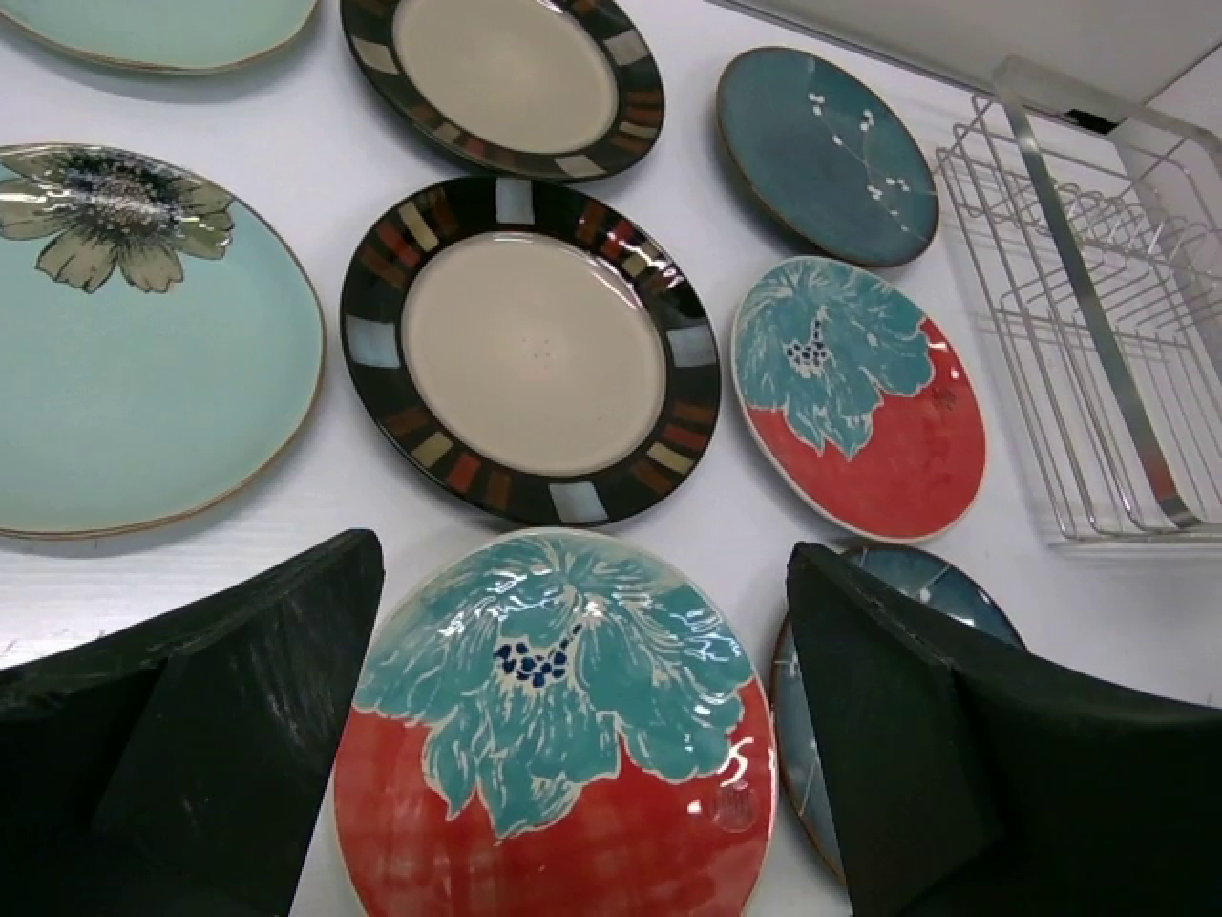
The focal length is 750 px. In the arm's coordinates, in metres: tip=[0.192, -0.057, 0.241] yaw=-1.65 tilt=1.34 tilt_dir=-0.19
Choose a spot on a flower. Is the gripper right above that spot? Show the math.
Flower: at (128, 211)
Spot straight below the gripper: (400, 691)
Error right in the image ≈ -0.159 m
Error up in the image ≈ 0.216 m
Image right, in the arm's axes = (cos(yaw), sin(yaw)) = (cos(-1.65), sin(-1.65)) = (-0.079, -0.997)
Image up, in the arm's axes = (-sin(yaw), cos(yaw)) = (0.997, -0.079)
Move = error right × image right + error up × image up = -0.159 × (-0.079, -0.997) + 0.216 × (0.997, -0.079) = (0.228, 0.141) m
New position = tip + move = (0.192, -0.057) + (0.228, 0.141) = (0.420, 0.084) m
Length of the move = √(0.228² + 0.141²) = 0.268 m
Lined up (within 0.02 m)? 0.268 ≥ 0.02, so no
